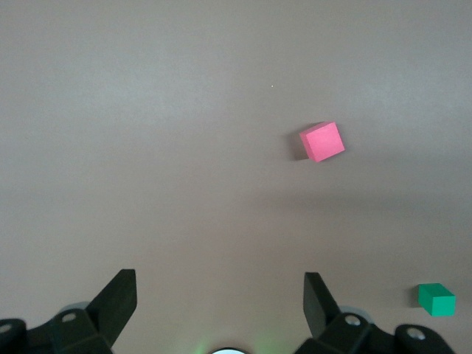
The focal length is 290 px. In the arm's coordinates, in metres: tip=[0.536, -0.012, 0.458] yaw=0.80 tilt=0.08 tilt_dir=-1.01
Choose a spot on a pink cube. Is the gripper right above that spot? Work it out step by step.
Pink cube: pixel (321, 140)
Where the gripper would land: (237, 173)
Error right in the picture ≈ 0.164 m
Error up in the picture ≈ 0.070 m
Picture right, in the arm's axes = (cos(yaw), sin(yaw)) = (cos(0.80), sin(0.80)) = (0.697, 0.717)
Picture up, in the arm's axes = (-sin(yaw), cos(yaw)) = (-0.717, 0.697)
Move = error right * picture right + error up * picture up = 0.164 * (0.697, 0.717) + 0.070 * (-0.717, 0.697) = (0.064, 0.166) m
Goal = tip + move = (0.536, -0.012) + (0.064, 0.166) = (0.600, 0.154) m
Length of the move = sqrt(0.064^2 + 0.166^2) = 0.178 m
Lined up (within 0.02 m)? 0.178 >= 0.02, so no
